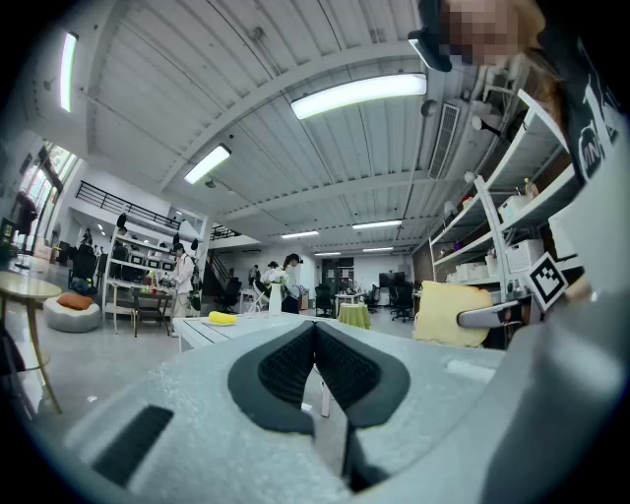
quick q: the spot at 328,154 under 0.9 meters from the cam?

Nope.

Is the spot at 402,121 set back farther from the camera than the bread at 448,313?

Yep.

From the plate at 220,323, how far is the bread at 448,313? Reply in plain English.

Somewhere around 0.9 meters.

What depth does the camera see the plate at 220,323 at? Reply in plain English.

Looks like 0.7 meters.

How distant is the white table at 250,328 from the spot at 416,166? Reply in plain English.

About 3.1 meters.

